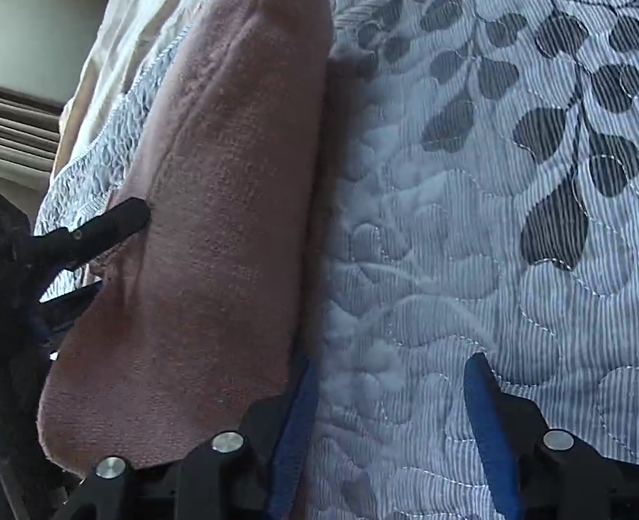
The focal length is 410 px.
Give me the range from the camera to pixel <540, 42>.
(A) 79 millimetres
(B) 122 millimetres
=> B
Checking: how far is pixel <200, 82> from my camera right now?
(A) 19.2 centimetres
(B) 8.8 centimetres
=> A
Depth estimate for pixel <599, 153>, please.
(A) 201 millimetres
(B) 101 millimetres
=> B
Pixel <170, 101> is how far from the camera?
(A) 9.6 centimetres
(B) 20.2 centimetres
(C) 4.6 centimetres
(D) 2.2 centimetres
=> B
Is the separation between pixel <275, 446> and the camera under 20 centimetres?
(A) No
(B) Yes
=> B
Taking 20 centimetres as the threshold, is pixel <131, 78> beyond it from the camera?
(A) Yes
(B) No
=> A
